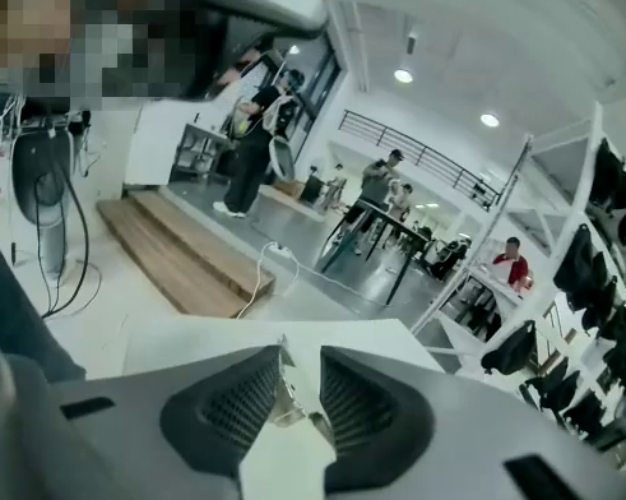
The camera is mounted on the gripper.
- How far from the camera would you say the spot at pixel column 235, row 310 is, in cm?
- It's 107.6 centimeters away.
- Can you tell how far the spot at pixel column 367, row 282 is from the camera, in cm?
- Maybe 232.8 centimeters.
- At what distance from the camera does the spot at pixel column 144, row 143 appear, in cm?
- Depth: 128.9 centimeters.
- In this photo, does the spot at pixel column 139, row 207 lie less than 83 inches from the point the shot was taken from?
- Yep.
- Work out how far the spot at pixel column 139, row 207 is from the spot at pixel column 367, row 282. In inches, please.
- It comes to 101.8 inches.
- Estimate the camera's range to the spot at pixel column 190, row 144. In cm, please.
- That's 202.9 centimeters.
